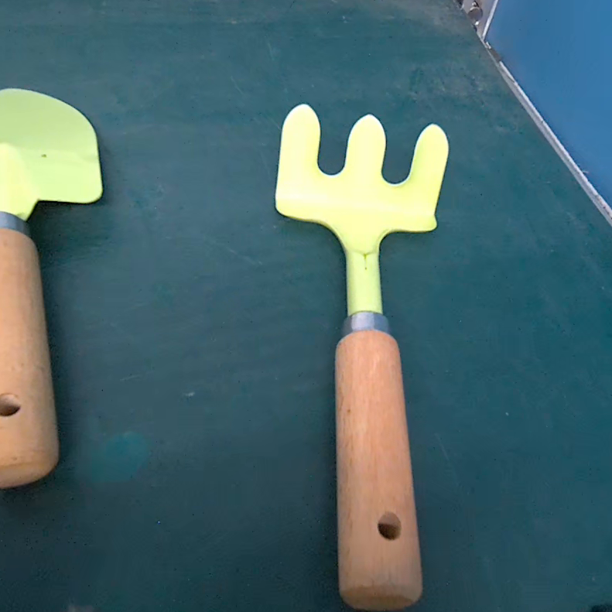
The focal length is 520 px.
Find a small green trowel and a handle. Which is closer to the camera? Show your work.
Small green trowel: at (10, 155), depth ≈ 21.8 cm
Handle: at (10, 384), depth ≈ 15.8 cm
Comparison: 15.8 < 21.8
Answer: handle
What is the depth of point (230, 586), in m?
0.157
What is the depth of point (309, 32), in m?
0.339
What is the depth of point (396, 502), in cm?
15.6
